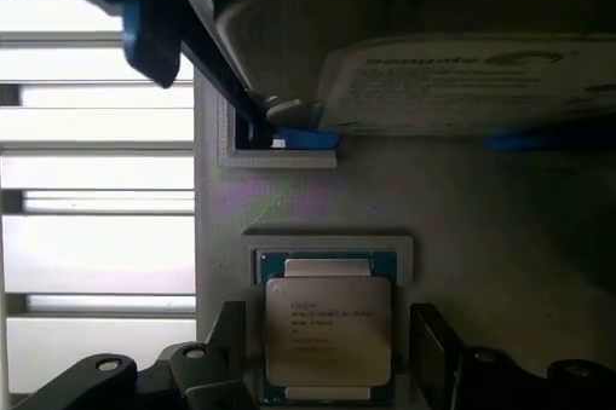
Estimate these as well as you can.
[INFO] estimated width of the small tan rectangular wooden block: No small tan rectangular wooden block in this image.
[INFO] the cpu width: 1.7 inches.
